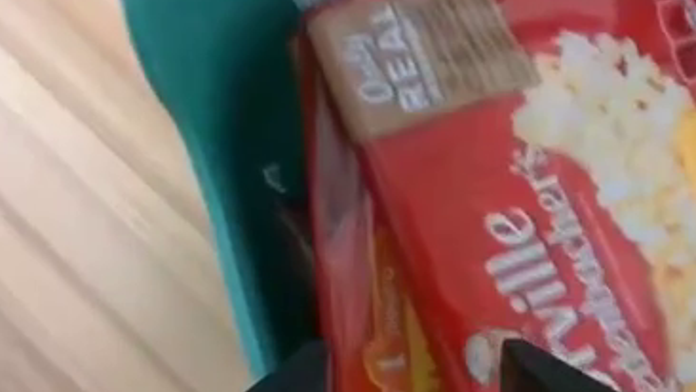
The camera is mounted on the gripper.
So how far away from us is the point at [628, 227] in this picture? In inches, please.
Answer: Roughly 5.8 inches
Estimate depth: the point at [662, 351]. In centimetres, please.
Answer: Roughly 14.2 centimetres
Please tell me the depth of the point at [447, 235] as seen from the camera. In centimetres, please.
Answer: Roughly 14.0 centimetres
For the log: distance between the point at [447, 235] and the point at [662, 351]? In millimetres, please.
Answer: Roughly 59 millimetres
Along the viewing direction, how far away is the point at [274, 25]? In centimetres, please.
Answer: Roughly 15.2 centimetres
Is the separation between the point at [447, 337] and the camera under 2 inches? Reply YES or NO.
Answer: NO
